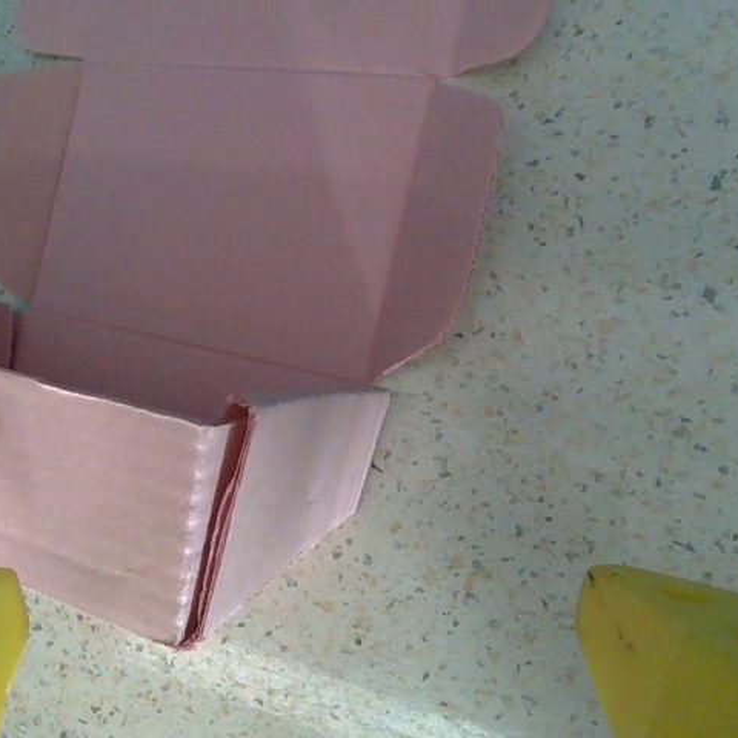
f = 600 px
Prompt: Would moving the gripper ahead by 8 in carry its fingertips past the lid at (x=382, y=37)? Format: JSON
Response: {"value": true}

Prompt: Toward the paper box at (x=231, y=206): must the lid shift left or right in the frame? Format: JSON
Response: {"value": "left"}

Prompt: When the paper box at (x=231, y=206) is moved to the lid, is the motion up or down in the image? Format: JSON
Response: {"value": "up"}

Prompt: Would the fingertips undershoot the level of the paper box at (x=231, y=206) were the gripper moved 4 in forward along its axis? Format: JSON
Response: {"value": true}

